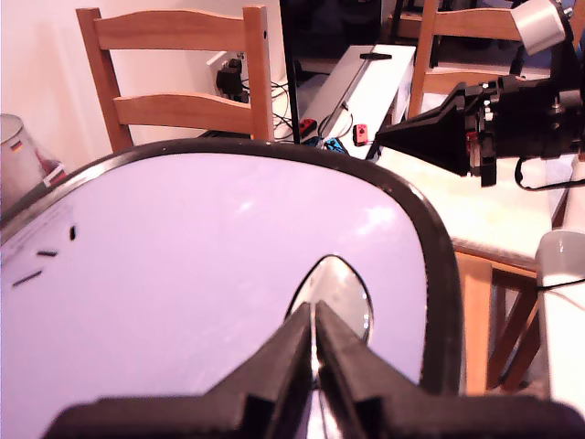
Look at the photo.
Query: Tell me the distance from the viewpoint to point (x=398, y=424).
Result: 5.3 cm or so.
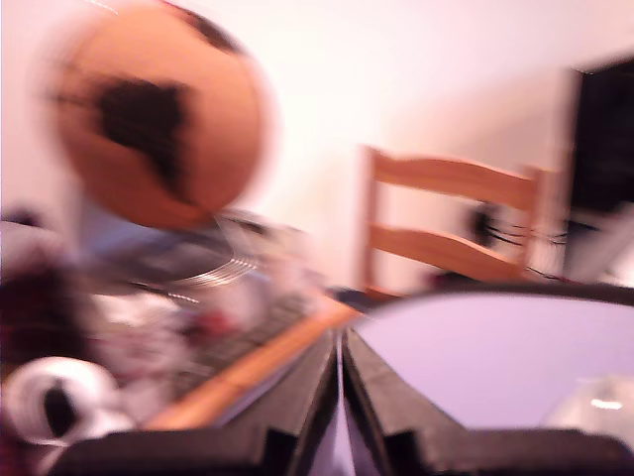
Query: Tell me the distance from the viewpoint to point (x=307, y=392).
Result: 9.2 cm or so.
